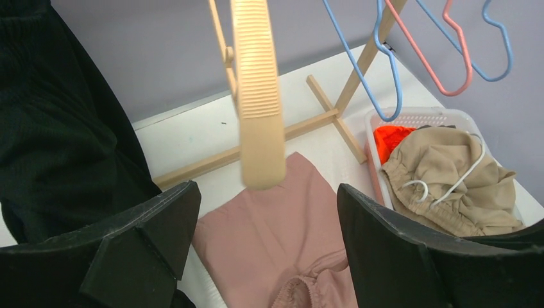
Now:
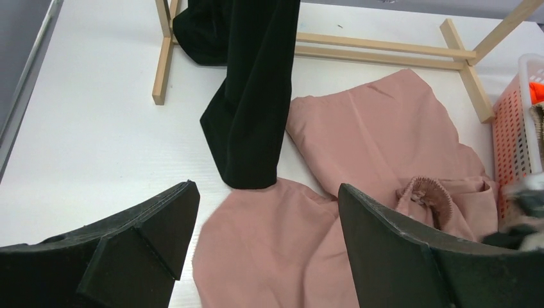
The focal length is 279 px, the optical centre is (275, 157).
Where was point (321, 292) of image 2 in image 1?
out of view
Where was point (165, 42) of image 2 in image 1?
hidden
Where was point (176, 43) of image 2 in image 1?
hidden
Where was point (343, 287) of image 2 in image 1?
out of view
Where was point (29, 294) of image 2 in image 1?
on the gripper
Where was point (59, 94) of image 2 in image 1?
out of view
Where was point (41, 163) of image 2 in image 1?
out of view
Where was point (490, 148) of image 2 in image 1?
[371, 185]
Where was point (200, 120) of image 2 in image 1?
hidden
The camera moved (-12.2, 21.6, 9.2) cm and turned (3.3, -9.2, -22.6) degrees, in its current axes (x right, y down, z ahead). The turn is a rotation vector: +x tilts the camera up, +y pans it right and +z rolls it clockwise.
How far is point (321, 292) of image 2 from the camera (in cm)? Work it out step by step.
In image 1: out of view, so can't triangulate
Depth: about 31.5 cm
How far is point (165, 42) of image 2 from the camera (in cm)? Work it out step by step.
In image 1: hidden, so can't triangulate
Depth: about 46.3 cm
